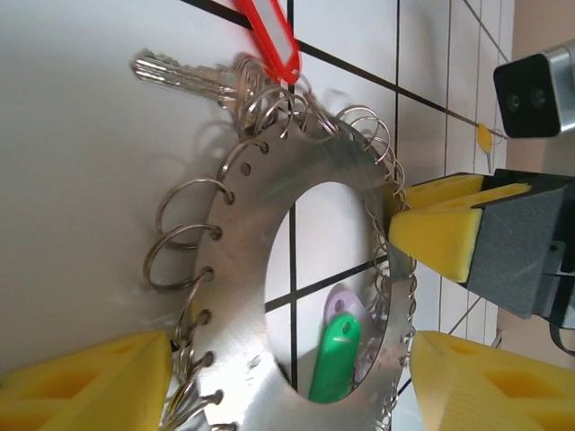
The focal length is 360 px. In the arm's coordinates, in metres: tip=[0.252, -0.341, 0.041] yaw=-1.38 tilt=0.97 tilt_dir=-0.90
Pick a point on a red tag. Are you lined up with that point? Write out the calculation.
Red tag: at (269, 36)
Spot straight below the gripper: (232, 326)
Gap right in the picture ~ 0.020 m
Gap up in the picture ~ 0.093 m
Picture right, in the arm's axes = (cos(yaw), sin(yaw)) = (cos(-1.38), sin(-1.38)) = (0.190, -0.982)
Picture up, in the arm's axes = (-sin(yaw), cos(yaw)) = (0.982, 0.190)
Move = gap right * picture right + gap up * picture up = 0.020 * (0.190, -0.982) + 0.093 * (0.982, 0.190) = (0.095, -0.002) m
New position = tip + move = (0.252, -0.341) + (0.095, -0.002) = (0.347, -0.343) m
Distance to move = sqrt(0.095**2 + (-0.002)**2) = 0.095 m
Lined up (within 0.02 m)? 0.095 >= 0.02, so no
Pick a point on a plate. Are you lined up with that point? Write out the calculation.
Plate: at (260, 269)
Spot straight below the gripper: (232, 326)
Gap right in the picture ~ 0.012 m
Gap up in the picture ~ 0.016 m
Picture right, in the arm's axes = (cos(yaw), sin(yaw)) = (cos(-1.38), sin(-1.38)) = (0.190, -0.982)
Picture up, in the arm's axes = (-sin(yaw), cos(yaw)) = (0.982, 0.190)
Move = gap right * picture right + gap up * picture up = 0.012 * (0.190, -0.982) + 0.016 * (0.982, 0.190) = (0.018, -0.009) m
New position = tip + move = (0.252, -0.341) + (0.018, -0.009) = (0.270, -0.350) m
Distance to move = sqrt(0.018**2 + (-0.009)**2) = 0.02012 m
Lined up (within 0.02 m)? 0.02012 >= 0.02, so no
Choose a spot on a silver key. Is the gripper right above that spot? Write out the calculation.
Silver key: at (184, 76)
Spot straight below the gripper: (232, 326)
Gap right in the picture ~ -0.009 m
Gap up in the picture ~ 0.073 m
Picture right, in the arm's axes = (cos(yaw), sin(yaw)) = (cos(-1.38), sin(-1.38)) = (0.190, -0.982)
Picture up, in the arm's axes = (-sin(yaw), cos(yaw)) = (0.982, 0.190)
Move = gap right * picture right + gap up * picture up = -0.009 * (0.190, -0.982) + 0.073 * (0.982, 0.190) = (0.070, 0.023) m
New position = tip + move = (0.252, -0.341) + (0.070, 0.023) = (0.322, -0.318) m
Distance to move = sqrt(0.070**2 + 0.023**2) = 0.074 m
Lined up (within 0.02 m)? 0.074 >= 0.02, so no
